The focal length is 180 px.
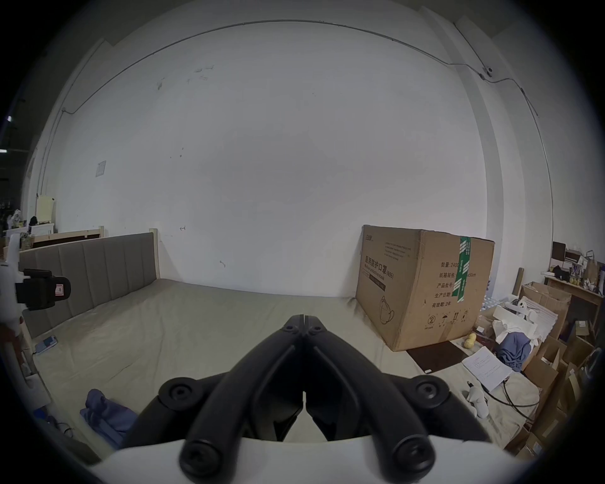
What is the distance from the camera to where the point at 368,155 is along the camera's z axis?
1.091 metres

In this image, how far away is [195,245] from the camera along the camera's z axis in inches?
44.25

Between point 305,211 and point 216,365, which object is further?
point 305,211

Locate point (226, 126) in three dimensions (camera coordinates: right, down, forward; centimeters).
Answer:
(-53.9, -82.8, 103.7)

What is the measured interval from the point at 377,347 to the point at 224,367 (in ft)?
1.925

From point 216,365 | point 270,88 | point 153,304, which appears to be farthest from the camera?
point 270,88

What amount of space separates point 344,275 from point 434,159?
1.195 meters

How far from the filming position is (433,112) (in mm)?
1038

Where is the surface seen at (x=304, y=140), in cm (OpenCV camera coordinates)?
(1.4, -67.6, 107.1)

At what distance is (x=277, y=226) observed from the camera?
1.131 metres

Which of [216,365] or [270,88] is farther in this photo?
[270,88]

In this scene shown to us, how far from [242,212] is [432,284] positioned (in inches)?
43.30

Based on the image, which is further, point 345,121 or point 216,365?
point 345,121

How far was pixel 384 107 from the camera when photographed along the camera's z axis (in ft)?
3.420

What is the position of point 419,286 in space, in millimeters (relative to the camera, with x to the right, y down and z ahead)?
(428, 162, 550)

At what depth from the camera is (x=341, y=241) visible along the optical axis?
1.155 m

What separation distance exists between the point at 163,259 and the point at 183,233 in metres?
0.295

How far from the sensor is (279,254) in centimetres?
115.0

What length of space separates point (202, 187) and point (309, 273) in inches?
37.16

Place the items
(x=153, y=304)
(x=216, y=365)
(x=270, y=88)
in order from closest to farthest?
(x=216, y=365) < (x=153, y=304) < (x=270, y=88)

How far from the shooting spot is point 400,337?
0.576 meters

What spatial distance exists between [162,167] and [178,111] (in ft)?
1.690

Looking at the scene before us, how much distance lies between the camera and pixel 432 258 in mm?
538
